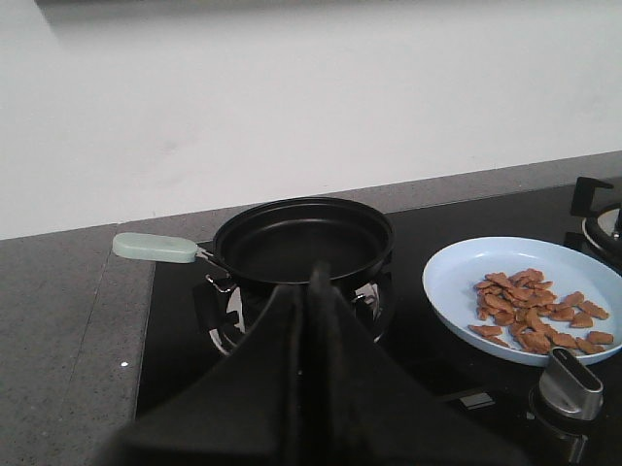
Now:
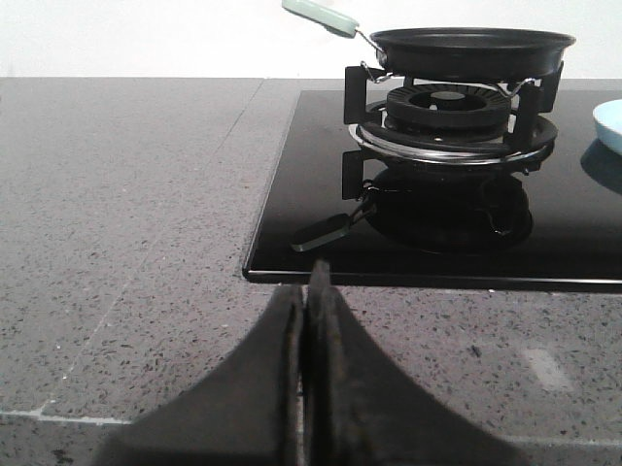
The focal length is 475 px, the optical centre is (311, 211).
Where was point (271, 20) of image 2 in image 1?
[114, 171]
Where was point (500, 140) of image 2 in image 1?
hidden
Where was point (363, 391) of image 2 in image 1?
on the gripper
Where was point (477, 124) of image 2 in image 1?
hidden
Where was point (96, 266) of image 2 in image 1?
out of view
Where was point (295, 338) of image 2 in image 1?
on the gripper
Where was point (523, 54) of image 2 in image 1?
[350, 277]
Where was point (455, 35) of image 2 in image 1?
[295, 205]
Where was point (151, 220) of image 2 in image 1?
out of view
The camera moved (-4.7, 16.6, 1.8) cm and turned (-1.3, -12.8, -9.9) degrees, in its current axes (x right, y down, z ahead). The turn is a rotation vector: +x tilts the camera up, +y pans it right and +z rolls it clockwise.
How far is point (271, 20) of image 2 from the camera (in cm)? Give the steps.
Match in image 1: (114, 171)
Lens distortion: small
Corrected for the turn = (114, 171) rotated by (1.3, 12.8, 9.9) degrees = (239, 140)
Shift in y = 140 - 20 = 120 px
Pixels from centre = 140 - 211 = -71 px
Depth = (focal length × move down - pixels from centre × move ahead) / shift = (475 × 16.6 - (-71) × 1.8) / 120 = (7885 - (-127.8)) / 120 = 8012.8 / 120 = 66.8 cm
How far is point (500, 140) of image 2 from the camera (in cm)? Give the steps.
Match in image 1: hidden, so can't triangulate
Estimated depth ≈ 39.8 cm
